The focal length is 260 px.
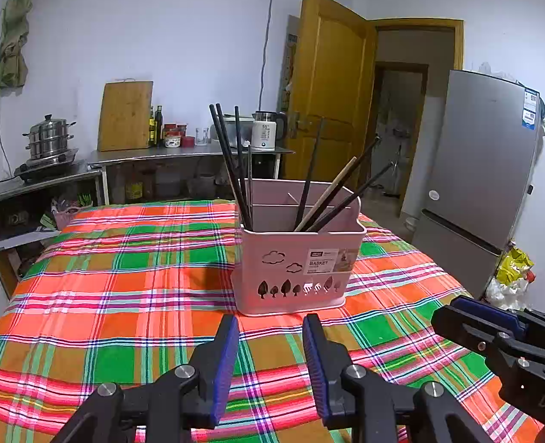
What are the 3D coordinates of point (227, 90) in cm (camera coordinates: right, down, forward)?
(-31.1, -93.0, 167.7)

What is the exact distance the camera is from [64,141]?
1.004 metres

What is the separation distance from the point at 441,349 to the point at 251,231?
0.928ft

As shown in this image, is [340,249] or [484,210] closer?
[340,249]

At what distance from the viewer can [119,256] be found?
0.362m

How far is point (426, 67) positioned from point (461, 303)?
132.36 inches

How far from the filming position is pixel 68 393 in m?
0.149

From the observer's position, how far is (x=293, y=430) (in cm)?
16.7

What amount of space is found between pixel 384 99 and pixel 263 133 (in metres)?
2.797

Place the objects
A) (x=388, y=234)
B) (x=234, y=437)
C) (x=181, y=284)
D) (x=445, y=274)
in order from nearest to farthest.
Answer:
(x=234, y=437)
(x=181, y=284)
(x=445, y=274)
(x=388, y=234)

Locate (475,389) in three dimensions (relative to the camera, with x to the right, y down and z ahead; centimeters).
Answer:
(24.0, 18.4, 18.8)

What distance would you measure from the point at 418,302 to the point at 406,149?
406.3 cm

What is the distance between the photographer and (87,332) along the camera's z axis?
0.727 ft

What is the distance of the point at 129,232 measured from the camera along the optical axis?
434 mm

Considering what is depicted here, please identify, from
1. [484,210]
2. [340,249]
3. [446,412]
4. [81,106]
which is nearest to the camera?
[446,412]

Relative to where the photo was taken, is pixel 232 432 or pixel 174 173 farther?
pixel 174 173

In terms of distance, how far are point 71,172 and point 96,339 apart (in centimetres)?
112.6

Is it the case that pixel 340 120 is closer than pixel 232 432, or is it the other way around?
pixel 232 432

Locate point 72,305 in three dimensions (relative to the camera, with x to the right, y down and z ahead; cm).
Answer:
(-25.5, 9.7, 25.0)

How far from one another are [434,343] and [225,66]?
6.239 feet

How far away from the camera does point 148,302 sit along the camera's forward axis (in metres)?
0.286

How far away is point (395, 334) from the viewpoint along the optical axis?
28.3 cm

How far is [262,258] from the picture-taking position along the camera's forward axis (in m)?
0.275
